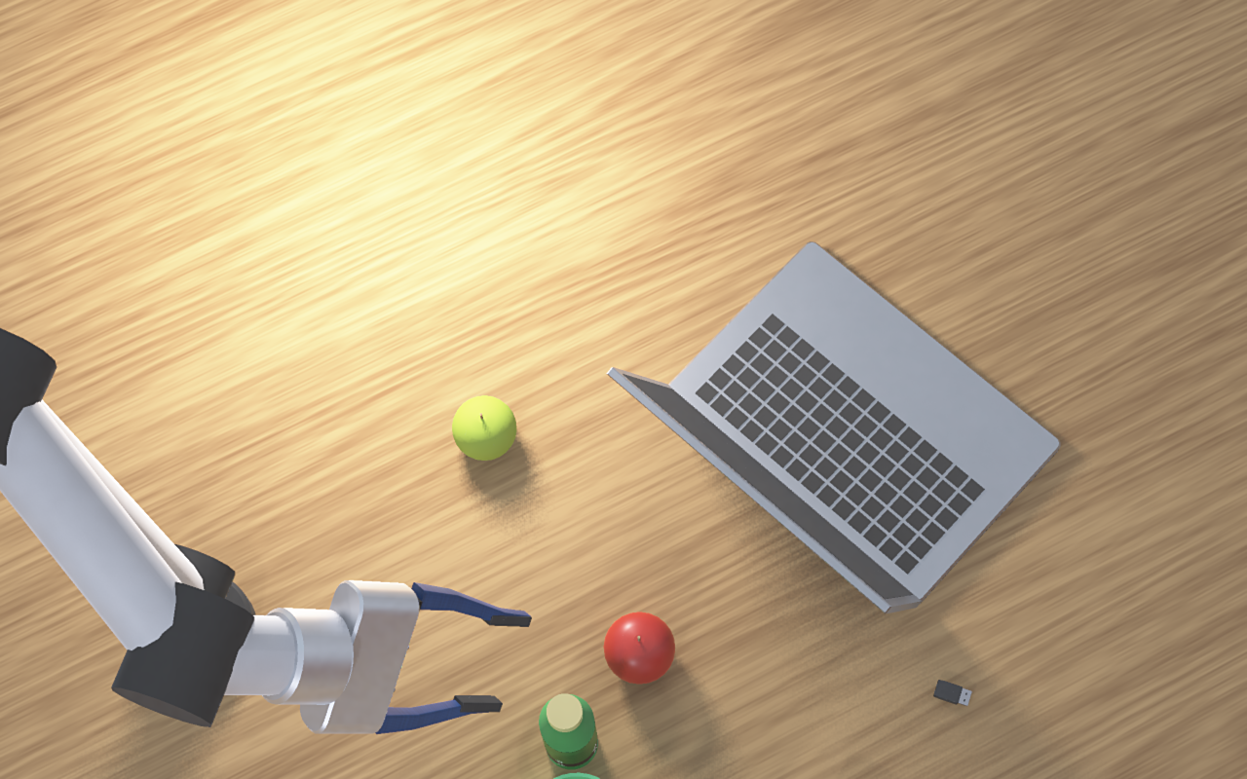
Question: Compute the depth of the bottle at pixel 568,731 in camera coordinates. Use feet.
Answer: Looks like 5.6 feet.

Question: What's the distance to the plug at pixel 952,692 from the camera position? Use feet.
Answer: 6.0 feet from the camera.

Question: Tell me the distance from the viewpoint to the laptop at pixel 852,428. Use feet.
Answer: Roughly 6.3 feet from the viewpoint.

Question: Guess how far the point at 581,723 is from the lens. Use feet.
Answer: Its depth is about 5.7 feet.

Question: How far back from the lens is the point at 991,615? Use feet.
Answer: Maybe 6.1 feet.

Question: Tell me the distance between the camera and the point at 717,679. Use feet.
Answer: Maybe 6.1 feet.

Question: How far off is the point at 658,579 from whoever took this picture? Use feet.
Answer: Its depth is about 6.2 feet.

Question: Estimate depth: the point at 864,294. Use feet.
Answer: Somewhere near 6.5 feet.

